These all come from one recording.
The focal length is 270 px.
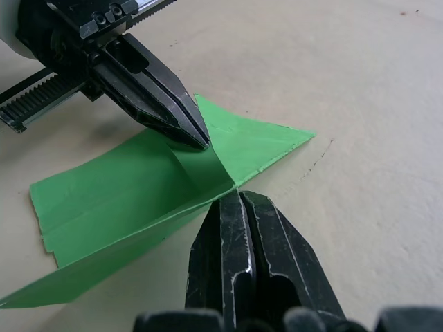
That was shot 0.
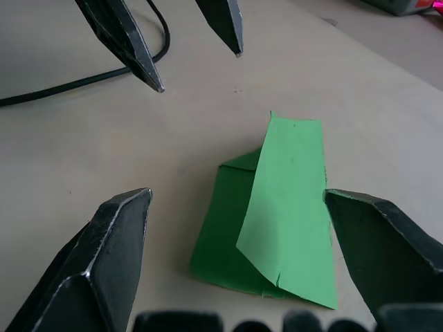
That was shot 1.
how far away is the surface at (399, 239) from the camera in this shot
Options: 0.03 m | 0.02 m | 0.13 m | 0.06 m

0.06 m

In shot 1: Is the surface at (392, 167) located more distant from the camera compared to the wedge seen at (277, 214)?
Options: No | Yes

Yes

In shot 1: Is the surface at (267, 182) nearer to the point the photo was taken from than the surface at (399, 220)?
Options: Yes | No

No

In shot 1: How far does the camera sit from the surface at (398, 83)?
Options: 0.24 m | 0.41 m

0.24 m

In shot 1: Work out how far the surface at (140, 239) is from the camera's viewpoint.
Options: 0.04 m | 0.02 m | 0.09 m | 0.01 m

0.09 m

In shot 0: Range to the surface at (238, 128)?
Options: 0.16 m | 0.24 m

0.16 m

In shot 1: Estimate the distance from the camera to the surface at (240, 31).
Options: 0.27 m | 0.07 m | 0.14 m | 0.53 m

0.14 m

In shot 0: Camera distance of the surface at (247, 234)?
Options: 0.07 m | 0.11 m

0.07 m

